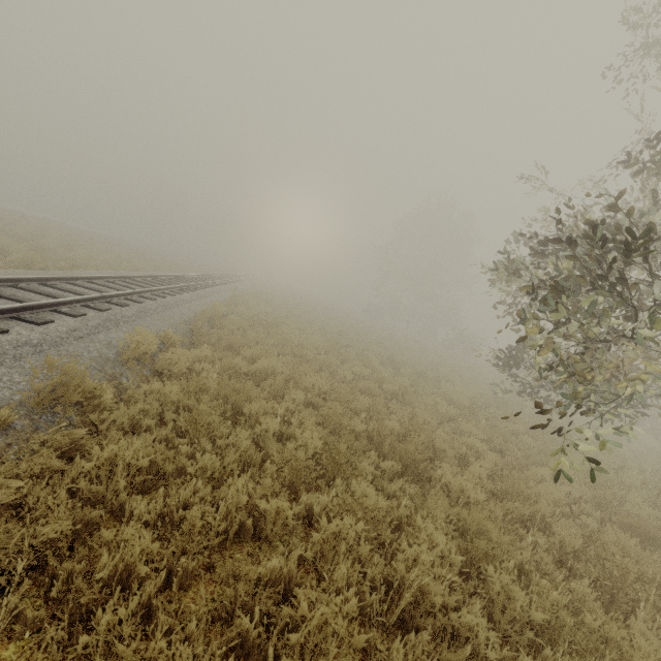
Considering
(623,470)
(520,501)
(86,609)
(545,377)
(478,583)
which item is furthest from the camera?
(623,470)

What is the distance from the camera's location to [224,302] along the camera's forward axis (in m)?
17.9

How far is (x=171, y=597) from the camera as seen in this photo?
284cm

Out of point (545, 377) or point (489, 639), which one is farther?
point (545, 377)

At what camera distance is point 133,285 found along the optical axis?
42.3ft

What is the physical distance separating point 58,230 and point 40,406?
32.9 m

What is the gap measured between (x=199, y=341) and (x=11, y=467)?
267 inches

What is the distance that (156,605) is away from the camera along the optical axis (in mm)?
2500

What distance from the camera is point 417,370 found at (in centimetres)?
1628

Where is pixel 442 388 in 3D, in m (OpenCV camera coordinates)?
(4.73, 2.46, 13.95)

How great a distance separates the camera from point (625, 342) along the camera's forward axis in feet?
14.4

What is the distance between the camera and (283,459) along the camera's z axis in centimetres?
489

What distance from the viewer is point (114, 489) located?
141 inches

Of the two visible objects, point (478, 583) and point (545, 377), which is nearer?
point (478, 583)

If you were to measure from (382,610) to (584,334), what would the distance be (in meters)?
4.24

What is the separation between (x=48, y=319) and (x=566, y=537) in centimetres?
961

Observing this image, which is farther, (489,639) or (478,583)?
(478,583)

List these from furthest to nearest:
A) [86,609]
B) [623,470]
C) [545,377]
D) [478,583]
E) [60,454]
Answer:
[623,470]
[545,377]
[478,583]
[60,454]
[86,609]

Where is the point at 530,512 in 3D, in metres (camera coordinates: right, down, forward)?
(3.48, 3.18, 5.76)

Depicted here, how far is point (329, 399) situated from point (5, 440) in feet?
20.1

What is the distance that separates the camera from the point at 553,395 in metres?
24.0
